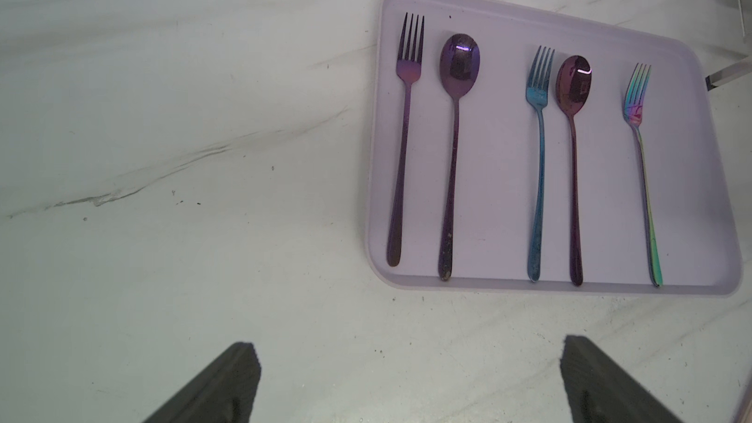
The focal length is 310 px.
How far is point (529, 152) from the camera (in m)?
0.303
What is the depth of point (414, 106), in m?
0.289
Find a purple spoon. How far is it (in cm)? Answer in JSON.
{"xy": [459, 61], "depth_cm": 28.9}
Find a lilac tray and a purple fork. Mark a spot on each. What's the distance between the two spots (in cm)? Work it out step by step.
Lilac tray: pixel (492, 184), depth ≈ 28.7 cm
Purple fork: pixel (406, 126), depth ≈ 27.8 cm
Offset in the image plane ≈ 9.3 cm
Depth offset = 28.7 - 27.8 = 0.9 cm
Total distance = √(offset in the image plane² + depth offset²) = √(9.3² + 0.9²) = 9.3 cm
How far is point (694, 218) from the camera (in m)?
0.326
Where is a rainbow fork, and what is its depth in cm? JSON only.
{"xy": [643, 165], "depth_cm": 32.5}
